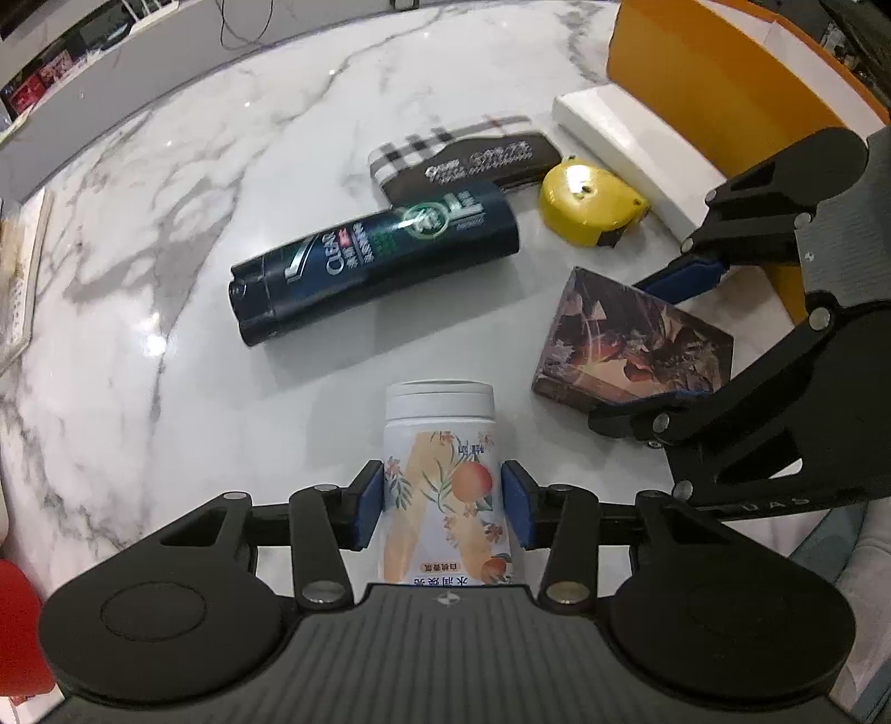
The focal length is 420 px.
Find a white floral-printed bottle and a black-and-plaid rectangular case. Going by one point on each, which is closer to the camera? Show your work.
White floral-printed bottle: pixel (439, 484), depth: about 13.5 cm
Black-and-plaid rectangular case: pixel (465, 159), depth: about 20.2 cm
Compare the depths: 13.5 < 20.2
Answer: white floral-printed bottle
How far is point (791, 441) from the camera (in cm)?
7.3
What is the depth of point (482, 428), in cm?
14.3
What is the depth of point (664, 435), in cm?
11.7
